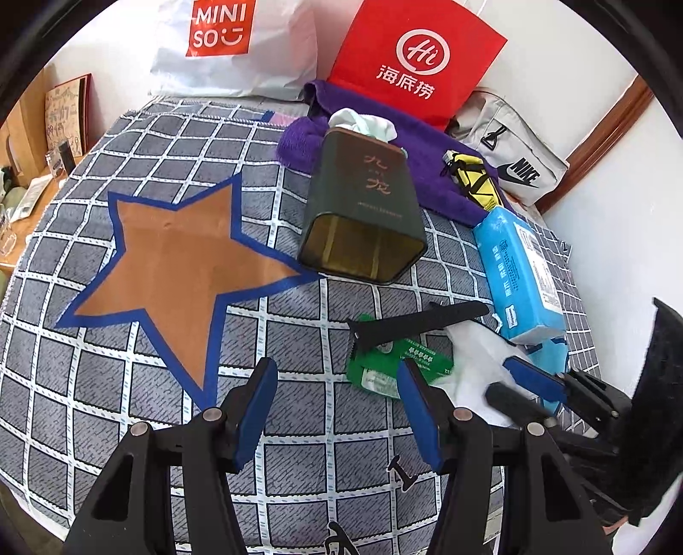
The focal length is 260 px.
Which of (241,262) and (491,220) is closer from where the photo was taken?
(241,262)

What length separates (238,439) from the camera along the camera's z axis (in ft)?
0.224

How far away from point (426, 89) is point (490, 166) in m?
0.183

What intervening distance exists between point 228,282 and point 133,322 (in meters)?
0.072

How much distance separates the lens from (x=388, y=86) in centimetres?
31.2

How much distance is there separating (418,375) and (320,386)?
0.244 ft

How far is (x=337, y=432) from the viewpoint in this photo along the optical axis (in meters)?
0.149

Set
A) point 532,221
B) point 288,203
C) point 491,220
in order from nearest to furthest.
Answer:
point 288,203 < point 491,220 < point 532,221

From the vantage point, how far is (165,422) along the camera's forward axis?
115 mm

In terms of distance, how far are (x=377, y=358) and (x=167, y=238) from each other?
17.6cm

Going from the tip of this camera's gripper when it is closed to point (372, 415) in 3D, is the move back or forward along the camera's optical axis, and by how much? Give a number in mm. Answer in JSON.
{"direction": "forward", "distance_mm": 29}

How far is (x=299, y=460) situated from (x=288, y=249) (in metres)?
0.147

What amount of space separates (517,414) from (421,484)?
0.283 ft

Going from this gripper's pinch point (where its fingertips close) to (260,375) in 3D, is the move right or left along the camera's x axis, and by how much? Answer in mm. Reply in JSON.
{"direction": "left", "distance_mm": 31}

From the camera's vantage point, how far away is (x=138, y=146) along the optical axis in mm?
183

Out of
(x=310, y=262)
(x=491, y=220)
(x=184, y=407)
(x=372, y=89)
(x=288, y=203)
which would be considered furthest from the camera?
(x=372, y=89)

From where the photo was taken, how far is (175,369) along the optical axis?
0.425 feet

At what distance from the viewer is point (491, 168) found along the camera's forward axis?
378 millimetres

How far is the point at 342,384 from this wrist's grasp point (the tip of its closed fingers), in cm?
3.8

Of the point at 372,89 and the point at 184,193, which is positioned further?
the point at 372,89

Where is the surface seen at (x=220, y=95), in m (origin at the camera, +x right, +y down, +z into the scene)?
(-0.161, -0.279, 0.257)

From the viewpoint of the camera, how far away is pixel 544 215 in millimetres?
623

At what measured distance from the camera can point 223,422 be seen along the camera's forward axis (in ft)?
0.239

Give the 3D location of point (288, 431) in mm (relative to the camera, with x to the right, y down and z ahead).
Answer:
(-29, 80, 139)

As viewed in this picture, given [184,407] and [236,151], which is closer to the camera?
[184,407]

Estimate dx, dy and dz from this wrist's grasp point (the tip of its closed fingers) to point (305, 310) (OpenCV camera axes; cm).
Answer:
(-2.1, -2.5, 4.9)

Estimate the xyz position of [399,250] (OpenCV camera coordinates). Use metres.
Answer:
(0.042, -0.031, 0.173)
